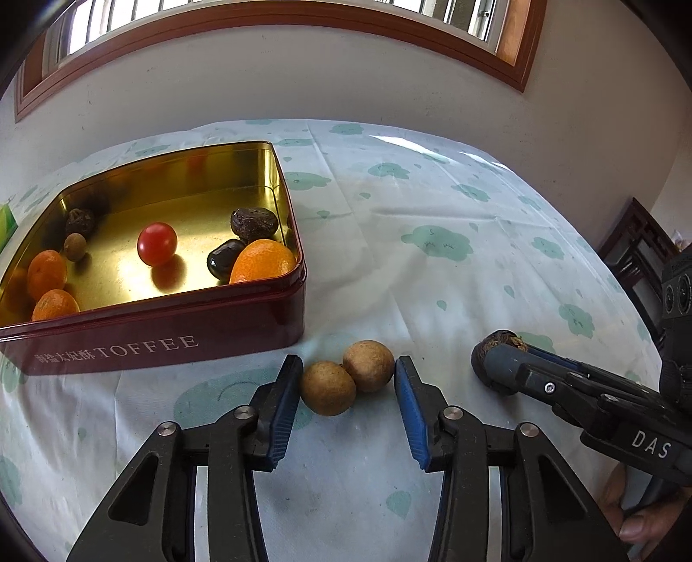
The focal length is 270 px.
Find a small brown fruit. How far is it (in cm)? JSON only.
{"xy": [328, 389], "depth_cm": 10.2}
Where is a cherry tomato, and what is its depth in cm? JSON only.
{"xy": [157, 242], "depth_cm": 13.8}
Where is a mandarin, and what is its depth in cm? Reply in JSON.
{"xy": [263, 258], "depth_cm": 12.7}
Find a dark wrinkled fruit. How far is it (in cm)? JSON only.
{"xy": [255, 223], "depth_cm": 16.3}
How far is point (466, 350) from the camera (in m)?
0.15
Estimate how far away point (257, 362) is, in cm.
12.5
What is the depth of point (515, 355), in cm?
10.7
